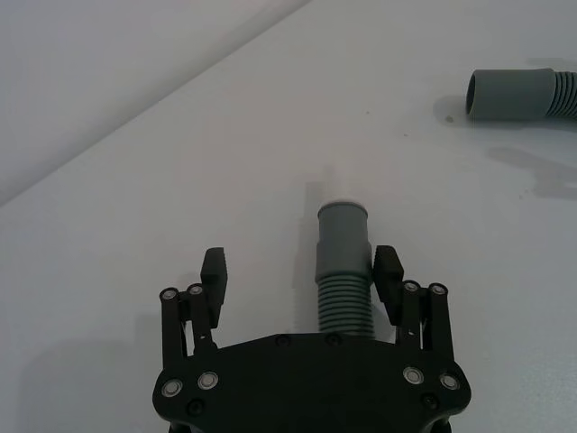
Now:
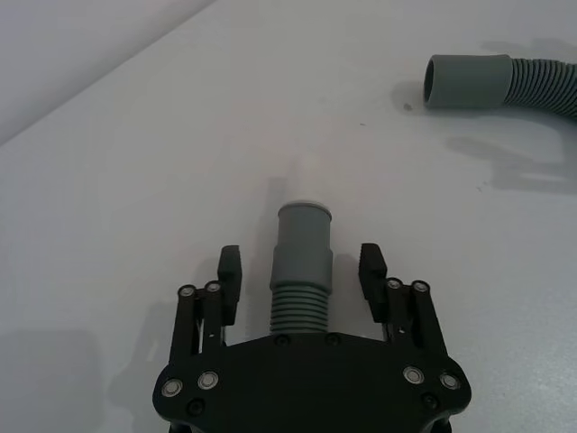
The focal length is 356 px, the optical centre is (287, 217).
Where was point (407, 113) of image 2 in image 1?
[449, 124]
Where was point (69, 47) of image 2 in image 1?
[148, 69]
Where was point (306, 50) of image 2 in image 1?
[353, 68]
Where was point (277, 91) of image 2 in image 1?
[325, 105]
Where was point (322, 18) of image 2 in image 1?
[369, 40]
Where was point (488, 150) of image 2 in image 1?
[531, 160]
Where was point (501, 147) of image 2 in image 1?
[545, 158]
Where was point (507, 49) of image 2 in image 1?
[551, 64]
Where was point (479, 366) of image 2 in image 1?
[514, 365]
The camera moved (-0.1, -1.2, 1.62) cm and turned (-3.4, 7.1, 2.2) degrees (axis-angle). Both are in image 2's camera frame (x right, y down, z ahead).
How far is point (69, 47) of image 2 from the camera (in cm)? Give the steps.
Same point in image 1: (148, 69)
Lens distortion: small
Corrected for the turn = (148, 69) rotated by (3.4, -7.1, -2.2) degrees = (83, 40)
Disparity in x = 83 - 69 = 14 px
Pixels from centre = 83 - 287 = -204 px
Depth = (focal length × move right - pixels from centre × move ahead) / disparity = (356 × (-0.1) - (-204) × 1.62) / 14 = (-35.6 - (-330.48)) / 14 = 294.88 / 14 = 21.1 cm
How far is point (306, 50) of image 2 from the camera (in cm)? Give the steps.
Same point in image 1: (353, 68)
Lens distortion: small
Corrected for the turn = (353, 68) rotated by (3.4, -7.1, -2.2) degrees = (303, 43)
Disparity in y = 43 - 50 = -7 px, too small to triangulate
Estimated depth ≈ 23.1 cm
